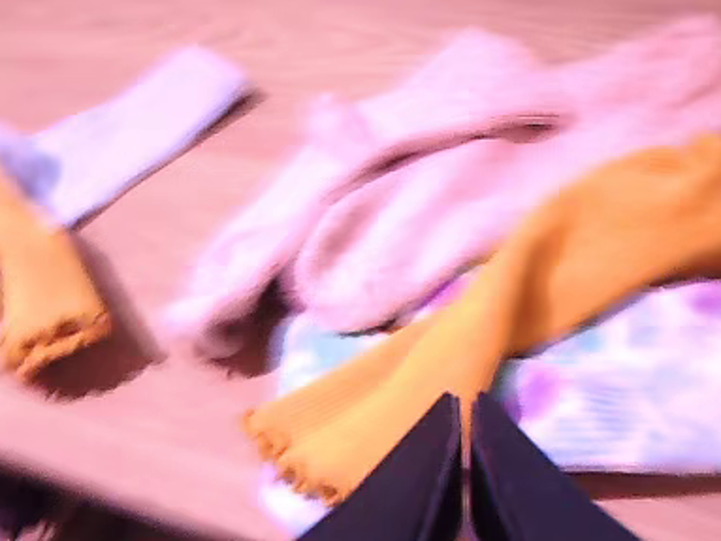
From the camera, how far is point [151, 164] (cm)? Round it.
46 centimetres

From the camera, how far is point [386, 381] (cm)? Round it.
30 centimetres

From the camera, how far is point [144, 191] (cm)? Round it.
45 centimetres

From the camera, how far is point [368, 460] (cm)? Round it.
27 centimetres

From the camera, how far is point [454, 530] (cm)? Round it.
11 centimetres

